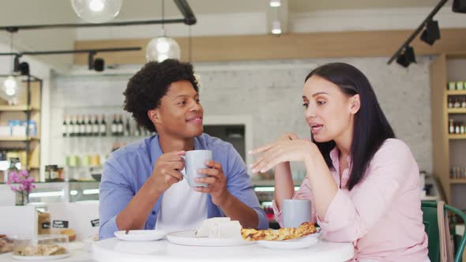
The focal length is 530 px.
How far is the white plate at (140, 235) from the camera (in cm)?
167.6
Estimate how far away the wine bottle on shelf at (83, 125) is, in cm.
862.5
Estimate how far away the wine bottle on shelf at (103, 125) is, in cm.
858.6
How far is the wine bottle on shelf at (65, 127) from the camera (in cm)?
871.1
